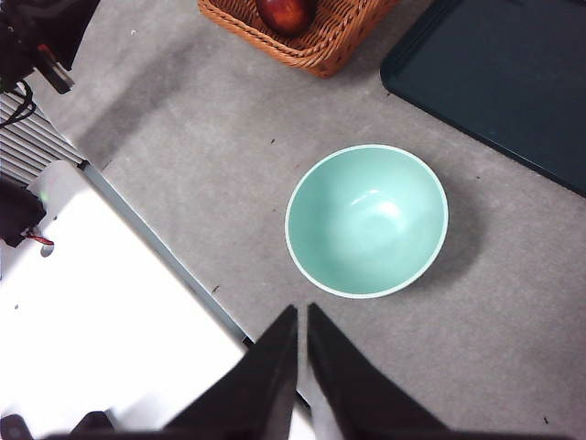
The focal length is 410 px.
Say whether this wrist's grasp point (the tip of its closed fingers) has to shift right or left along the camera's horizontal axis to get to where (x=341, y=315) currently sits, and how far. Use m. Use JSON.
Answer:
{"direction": "right", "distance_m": 0.033}

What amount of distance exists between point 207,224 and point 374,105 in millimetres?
201

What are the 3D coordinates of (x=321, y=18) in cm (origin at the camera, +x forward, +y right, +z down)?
(44.5, 2.3, -21.5)

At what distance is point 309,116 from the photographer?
0.418 metres

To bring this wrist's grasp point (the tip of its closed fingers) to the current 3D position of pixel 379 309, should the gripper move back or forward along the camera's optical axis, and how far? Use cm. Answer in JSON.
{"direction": "forward", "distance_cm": 20.8}

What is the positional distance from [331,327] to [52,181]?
520 mm

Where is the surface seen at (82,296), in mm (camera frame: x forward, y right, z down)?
(433, -227, 81)

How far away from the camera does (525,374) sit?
0.283 metres

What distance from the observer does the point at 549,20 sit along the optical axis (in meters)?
0.364

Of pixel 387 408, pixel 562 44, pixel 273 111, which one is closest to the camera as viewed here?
pixel 387 408

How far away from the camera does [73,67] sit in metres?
0.580

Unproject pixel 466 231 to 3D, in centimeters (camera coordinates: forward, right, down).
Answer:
(33.0, 13.2, 1.0)

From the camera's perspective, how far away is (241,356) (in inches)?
13.99

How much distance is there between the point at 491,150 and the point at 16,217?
0.503 meters

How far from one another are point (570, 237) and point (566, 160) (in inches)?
2.39

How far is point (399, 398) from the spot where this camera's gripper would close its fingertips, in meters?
0.052

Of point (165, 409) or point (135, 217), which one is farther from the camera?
point (135, 217)

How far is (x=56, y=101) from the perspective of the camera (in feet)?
1.851

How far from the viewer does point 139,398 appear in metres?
0.372

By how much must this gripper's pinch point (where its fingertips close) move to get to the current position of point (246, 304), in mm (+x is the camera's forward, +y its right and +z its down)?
(245, -49, 47)

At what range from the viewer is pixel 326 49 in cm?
36.2

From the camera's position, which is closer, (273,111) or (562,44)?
(562,44)

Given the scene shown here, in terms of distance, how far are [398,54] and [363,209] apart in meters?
0.163

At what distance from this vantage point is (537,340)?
0.942ft

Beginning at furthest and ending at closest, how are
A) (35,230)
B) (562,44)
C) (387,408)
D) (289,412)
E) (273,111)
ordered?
(35,230) > (273,111) > (562,44) > (289,412) > (387,408)

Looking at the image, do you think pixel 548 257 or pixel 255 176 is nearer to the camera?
pixel 548 257

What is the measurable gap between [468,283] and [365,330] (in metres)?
0.086
